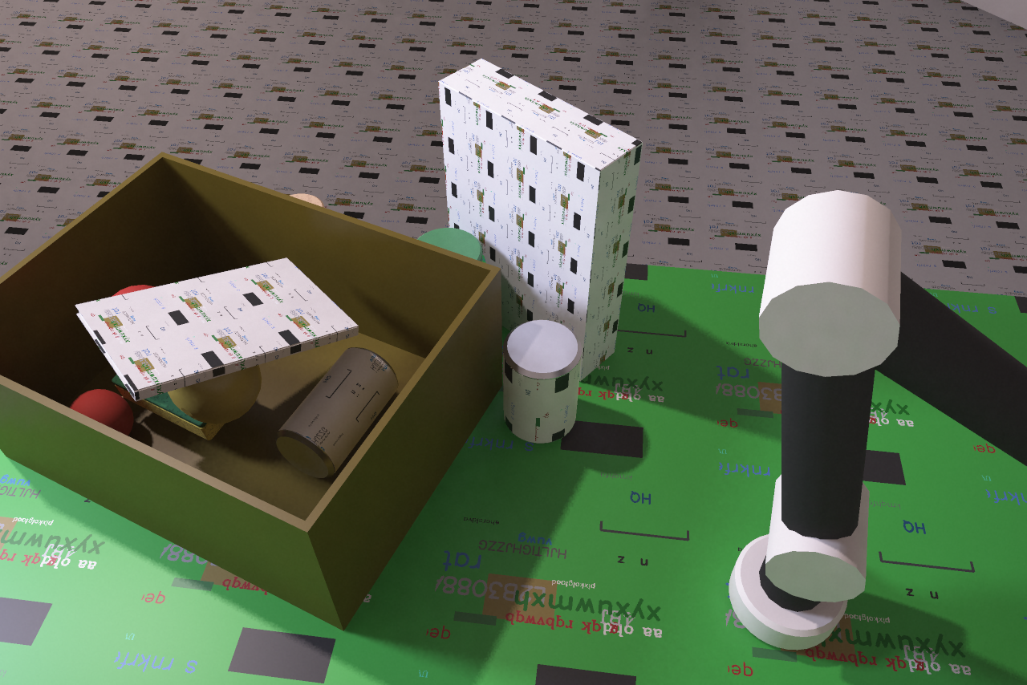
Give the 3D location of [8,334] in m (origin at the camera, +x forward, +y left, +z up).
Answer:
(0.786, 0.468, 0.008)

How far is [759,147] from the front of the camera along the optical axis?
2685 millimetres

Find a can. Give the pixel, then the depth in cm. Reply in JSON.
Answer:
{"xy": [337, 412], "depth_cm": 79.5}

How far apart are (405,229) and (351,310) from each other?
1.54 meters

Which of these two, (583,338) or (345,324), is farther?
(583,338)

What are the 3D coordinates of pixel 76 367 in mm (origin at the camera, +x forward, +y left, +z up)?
(875, 451, -26)

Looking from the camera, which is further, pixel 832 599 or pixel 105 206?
pixel 105 206

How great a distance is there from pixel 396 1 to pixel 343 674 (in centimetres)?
309.9

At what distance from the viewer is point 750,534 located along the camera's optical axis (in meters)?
0.78

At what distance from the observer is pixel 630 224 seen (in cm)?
79.0

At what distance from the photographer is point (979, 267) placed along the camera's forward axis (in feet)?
7.60

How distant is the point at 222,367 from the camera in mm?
702

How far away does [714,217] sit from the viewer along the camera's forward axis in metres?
2.46

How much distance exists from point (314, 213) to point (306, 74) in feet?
7.69

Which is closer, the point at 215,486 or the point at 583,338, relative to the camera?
the point at 215,486

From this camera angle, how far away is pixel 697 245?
2377 mm

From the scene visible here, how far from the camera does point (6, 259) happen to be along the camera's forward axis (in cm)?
234.0

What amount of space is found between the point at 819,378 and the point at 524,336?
347 mm
